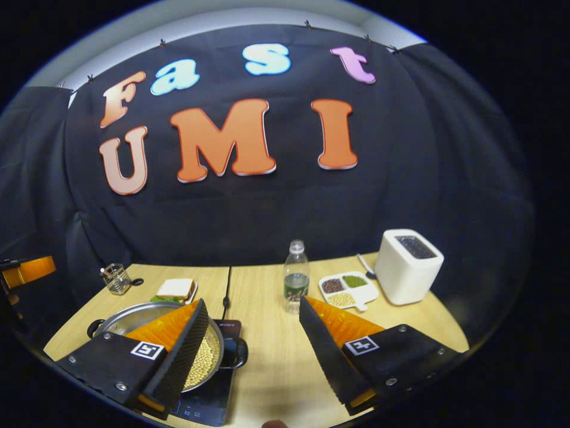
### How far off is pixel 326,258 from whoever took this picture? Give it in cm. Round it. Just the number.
77

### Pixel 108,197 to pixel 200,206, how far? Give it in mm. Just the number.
437

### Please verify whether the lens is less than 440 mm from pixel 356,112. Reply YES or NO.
NO

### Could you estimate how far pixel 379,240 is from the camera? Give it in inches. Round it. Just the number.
30

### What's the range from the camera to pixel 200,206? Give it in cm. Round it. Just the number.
61

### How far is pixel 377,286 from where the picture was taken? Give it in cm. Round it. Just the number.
49

